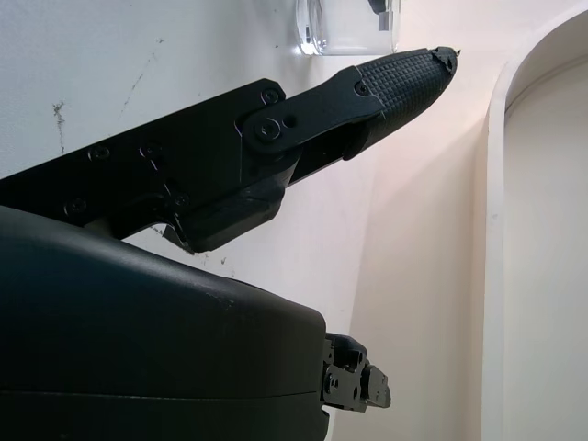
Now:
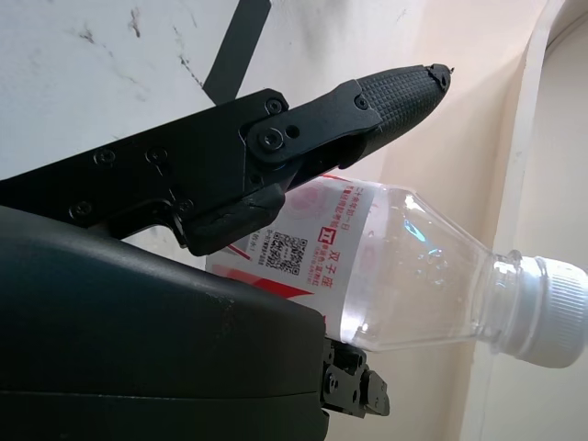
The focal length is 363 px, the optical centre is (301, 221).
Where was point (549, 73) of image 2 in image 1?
[511, 135]
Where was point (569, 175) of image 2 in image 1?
[545, 230]
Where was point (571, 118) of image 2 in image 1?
[538, 175]
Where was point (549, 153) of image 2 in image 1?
[523, 210]
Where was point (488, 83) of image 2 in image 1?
[456, 146]
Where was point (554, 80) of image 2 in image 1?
[516, 141]
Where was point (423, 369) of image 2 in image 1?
out of view
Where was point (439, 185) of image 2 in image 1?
[421, 248]
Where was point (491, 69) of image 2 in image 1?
[457, 134]
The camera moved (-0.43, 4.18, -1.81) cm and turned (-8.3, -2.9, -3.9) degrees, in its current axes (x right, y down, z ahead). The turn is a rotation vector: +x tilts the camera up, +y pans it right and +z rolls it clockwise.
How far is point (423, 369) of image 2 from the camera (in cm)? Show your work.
Same point in image 1: out of view, so can't triangulate
Estimated depth ≈ 63.6 cm
